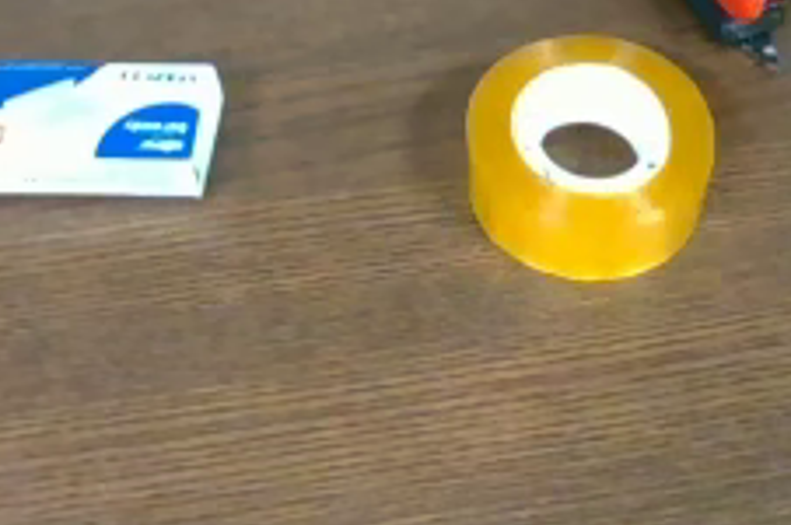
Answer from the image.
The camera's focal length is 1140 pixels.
### How wide is the roll near <589, 225>, for grasping purposes?
5.1 cm

